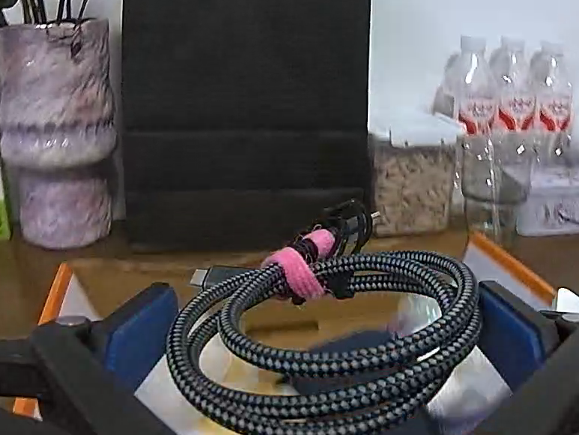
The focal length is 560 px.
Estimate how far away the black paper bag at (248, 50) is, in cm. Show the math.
True span ~ 25.1 cm
Edges: (123, 50), (368, 50)
Apparent span = 368 - 123 = 245 px
Distance from the camera = focal length * true span / apparent span = 560 * 25.1 / 245 = 57.4 cm
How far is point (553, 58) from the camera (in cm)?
71.2
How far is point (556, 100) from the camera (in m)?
0.712
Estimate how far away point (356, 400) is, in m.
0.113
